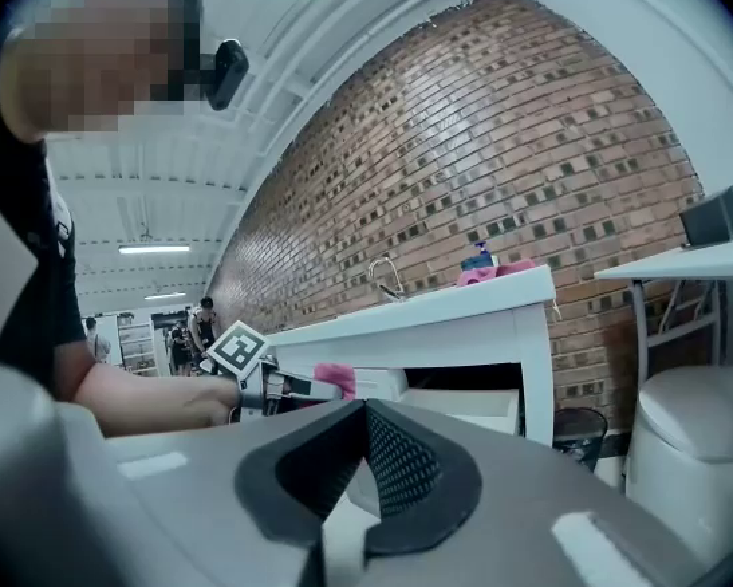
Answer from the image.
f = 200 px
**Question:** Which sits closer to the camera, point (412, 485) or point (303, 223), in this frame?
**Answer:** Point (412, 485)

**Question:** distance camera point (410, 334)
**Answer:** About 0.421 meters

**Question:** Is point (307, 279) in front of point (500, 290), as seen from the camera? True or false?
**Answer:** False

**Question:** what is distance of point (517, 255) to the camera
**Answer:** About 0.636 meters

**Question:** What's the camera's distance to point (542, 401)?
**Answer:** About 0.251 meters

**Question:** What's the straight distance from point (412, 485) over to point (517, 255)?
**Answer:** About 0.814 meters

